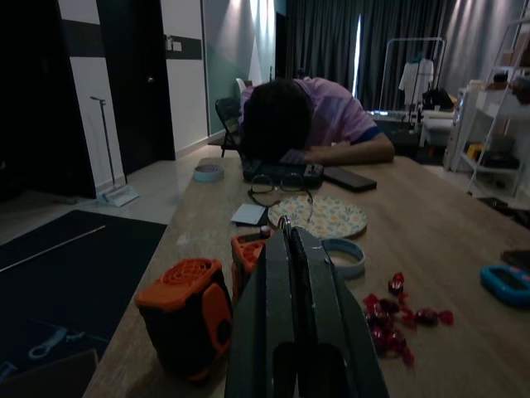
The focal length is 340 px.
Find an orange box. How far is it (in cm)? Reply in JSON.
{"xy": [188, 315], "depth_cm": 31.0}
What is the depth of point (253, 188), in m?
0.824
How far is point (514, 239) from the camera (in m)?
0.573
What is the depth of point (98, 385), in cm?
32.5
